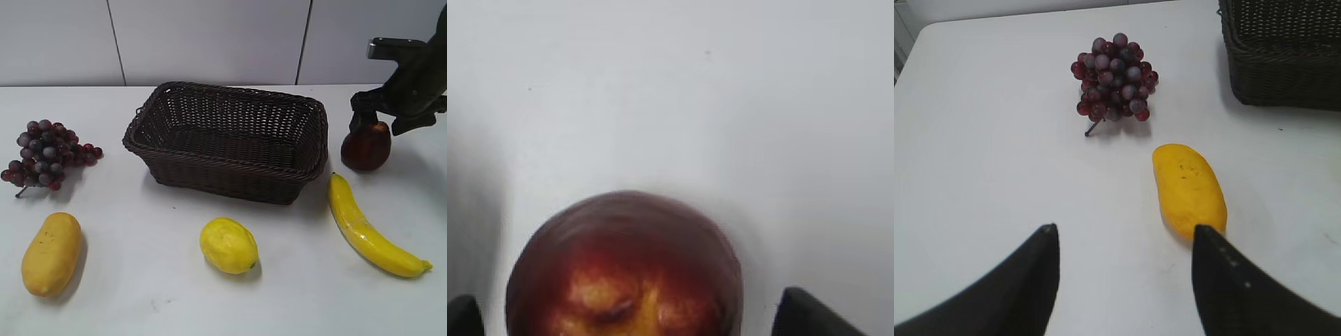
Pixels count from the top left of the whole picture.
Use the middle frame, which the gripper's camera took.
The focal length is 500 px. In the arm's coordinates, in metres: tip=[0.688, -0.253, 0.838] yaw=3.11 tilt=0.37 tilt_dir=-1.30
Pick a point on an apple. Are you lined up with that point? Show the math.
Apple: pixel (624, 311)
Going straight down, the gripper lands at: (629, 334)
Offset right in the image ≈ 0.001 m
Offset up in the image ≈ 0.010 m
Image right, in the arm's axes = (cos(yaw), sin(yaw)) = (cos(3.11), sin(3.11)) = (-1.000, 0.032)
Image up, in the arm's axes = (-sin(yaw), cos(yaw)) = (-0.032, -1.000)
Move = offset right × image right + offset up × image up = 0.001 × (-1.000, 0.032) + 0.010 × (-0.032, -1.000) = (-0.001, -0.010) m
Goal = tip + move = (0.688, -0.253) + (-0.001, -0.010) = (0.687, -0.263) m
Distance to move = √((-0.001)² + (-0.010)²) = 0.010 m
Lined up (within 0.02 m)? 0.010 < 0.02, so yes
